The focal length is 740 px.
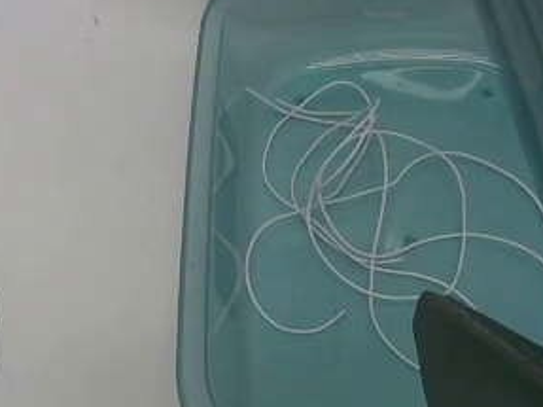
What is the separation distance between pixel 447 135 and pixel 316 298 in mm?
151

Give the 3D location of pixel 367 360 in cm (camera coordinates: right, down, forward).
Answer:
(5.4, 8.8, 41.8)

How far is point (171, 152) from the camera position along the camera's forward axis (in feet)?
1.728

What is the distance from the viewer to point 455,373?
0.127 m

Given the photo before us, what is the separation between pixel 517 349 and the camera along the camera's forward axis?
10.9 cm

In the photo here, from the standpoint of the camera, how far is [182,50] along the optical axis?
0.586 meters

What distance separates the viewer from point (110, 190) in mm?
509

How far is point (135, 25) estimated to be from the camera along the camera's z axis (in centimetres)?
60.5

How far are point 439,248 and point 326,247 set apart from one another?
2.68 inches

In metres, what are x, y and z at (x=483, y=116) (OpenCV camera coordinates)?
(0.143, -0.059, 0.513)

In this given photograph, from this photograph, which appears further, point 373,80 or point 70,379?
point 373,80

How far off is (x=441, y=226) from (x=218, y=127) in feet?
0.504

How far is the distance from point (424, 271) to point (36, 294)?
244 millimetres

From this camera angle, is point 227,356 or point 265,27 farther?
point 265,27

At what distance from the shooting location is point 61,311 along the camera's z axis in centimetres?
45.8

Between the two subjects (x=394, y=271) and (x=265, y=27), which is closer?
(x=394, y=271)

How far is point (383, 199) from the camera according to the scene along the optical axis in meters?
0.469
